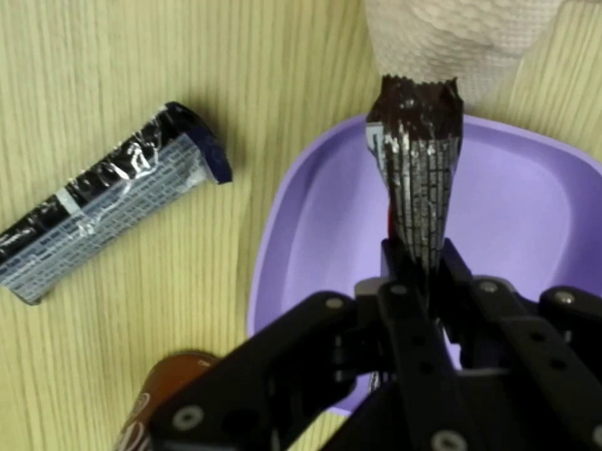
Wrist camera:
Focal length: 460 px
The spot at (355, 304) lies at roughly 121 mm from the camera.
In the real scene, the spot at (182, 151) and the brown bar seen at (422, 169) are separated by 127 mm, point to point.
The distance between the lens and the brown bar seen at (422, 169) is 138 mm.
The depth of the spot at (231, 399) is 88 mm.
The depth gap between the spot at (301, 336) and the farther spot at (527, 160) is 126 mm.
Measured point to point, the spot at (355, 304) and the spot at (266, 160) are 136 mm apart.
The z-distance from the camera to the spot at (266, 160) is 241 mm.
